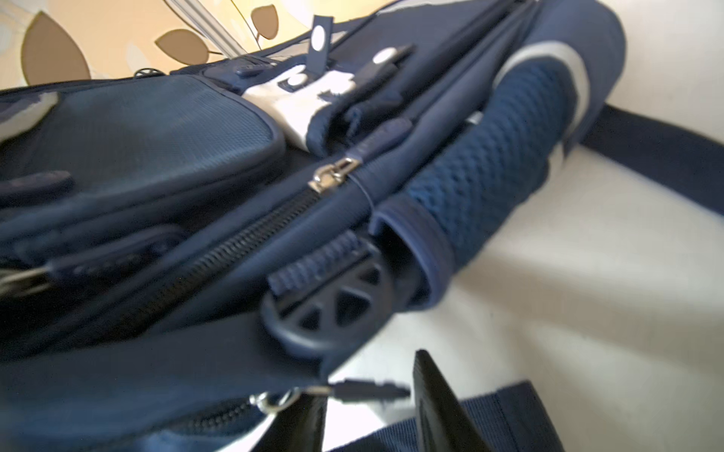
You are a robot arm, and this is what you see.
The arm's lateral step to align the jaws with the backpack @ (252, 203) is 3.9 centimeters to the left.
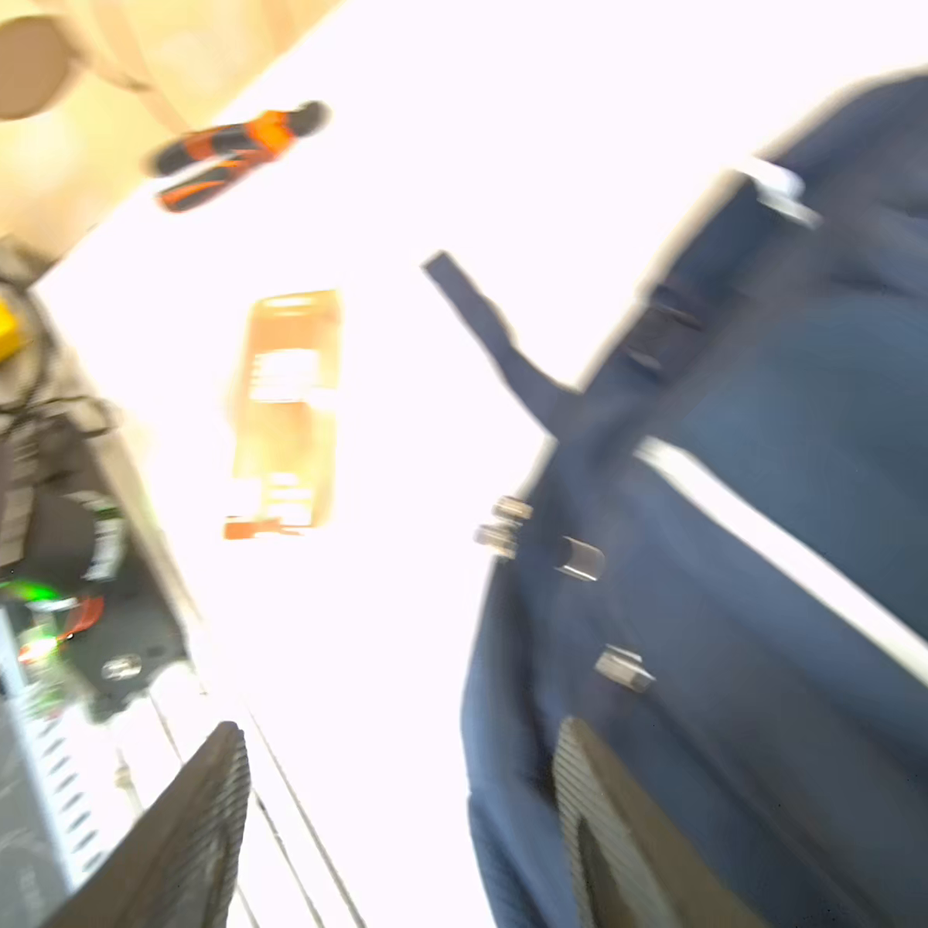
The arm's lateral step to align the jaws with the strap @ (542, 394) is 8.6 centimeters to the right.
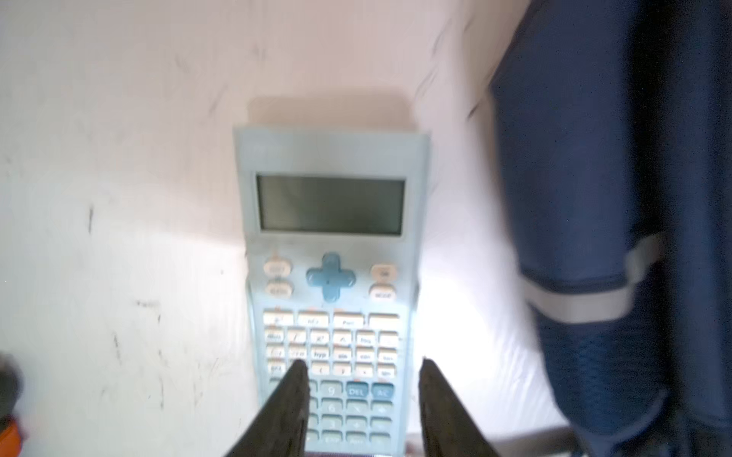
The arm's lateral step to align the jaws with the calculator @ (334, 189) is 1.2 centimeters to the left.
